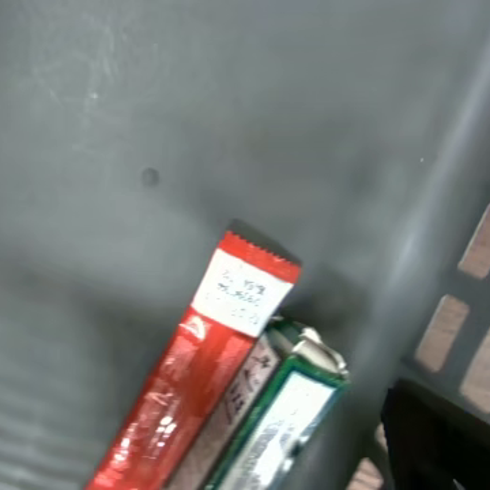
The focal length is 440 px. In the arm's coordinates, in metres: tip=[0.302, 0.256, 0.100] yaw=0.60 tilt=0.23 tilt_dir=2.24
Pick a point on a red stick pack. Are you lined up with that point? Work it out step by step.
Red stick pack: at (252, 274)
Going straight down, the gripper lands at: (183, 284)
Gap right in the image ≈ 0.027 m
Gap up in the image ≈ 0.006 m
Image right, in the arm's axes = (cos(yaw), sin(yaw)) = (cos(0.60), sin(0.60)) = (0.825, 0.565)
Image up, in the arm's axes = (-sin(yaw), cos(yaw)) = (-0.565, 0.825)
Move = gap right × image right + gap up × image up = 0.027 × (0.825, 0.565) + 0.006 × (-0.565, 0.825) = (0.019, 0.020) m
New position = tip + move = (0.302, 0.256) + (0.019, 0.020) = (0.321, 0.276) m
Distance to move = √(0.019² + 0.020²) = 0.028 m
Lined up (within 0.02 m)? 0.028 ≥ 0.02, so no
